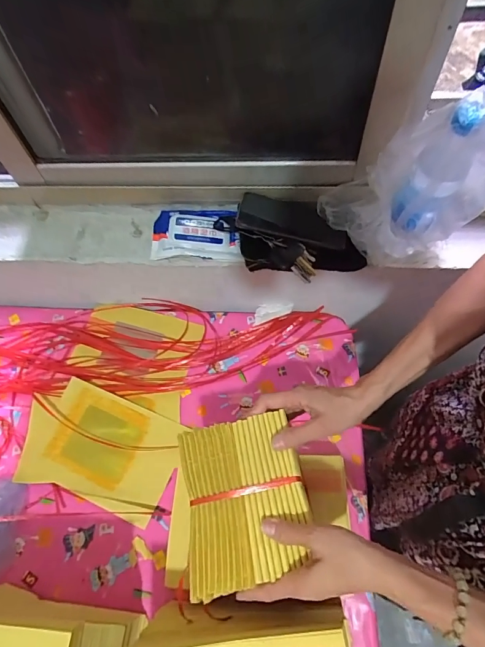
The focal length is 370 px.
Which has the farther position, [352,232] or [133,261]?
[133,261]

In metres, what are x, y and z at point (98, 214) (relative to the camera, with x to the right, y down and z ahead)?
(-0.256, -0.194, 0.658)

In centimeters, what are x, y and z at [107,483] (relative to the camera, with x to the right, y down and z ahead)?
(-21.1, 25.0, 57.9)

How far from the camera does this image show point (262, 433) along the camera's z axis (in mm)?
438

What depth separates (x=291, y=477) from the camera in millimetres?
407

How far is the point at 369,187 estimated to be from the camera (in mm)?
551

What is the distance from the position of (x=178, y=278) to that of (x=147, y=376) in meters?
0.181

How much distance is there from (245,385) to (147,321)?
229 mm

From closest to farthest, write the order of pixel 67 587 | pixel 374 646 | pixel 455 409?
pixel 455 409 → pixel 374 646 → pixel 67 587

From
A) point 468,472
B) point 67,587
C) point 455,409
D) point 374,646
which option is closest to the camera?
point 468,472

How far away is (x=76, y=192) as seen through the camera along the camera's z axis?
2.079 feet

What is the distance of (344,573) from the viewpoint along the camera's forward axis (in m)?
0.336

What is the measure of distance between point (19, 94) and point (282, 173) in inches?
15.64

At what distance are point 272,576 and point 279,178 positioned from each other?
51.5 centimetres

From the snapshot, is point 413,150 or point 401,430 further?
point 401,430

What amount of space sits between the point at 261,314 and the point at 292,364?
0.111 meters

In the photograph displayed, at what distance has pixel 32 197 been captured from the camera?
64.5 cm

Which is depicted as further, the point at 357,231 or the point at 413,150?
the point at 357,231

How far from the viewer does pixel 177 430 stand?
612 millimetres

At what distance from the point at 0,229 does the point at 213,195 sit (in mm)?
402

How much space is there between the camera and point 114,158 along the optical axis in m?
0.584

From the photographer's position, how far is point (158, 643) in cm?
36.9

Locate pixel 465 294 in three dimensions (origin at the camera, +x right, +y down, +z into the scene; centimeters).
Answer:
(24.2, -3.1, 40.1)
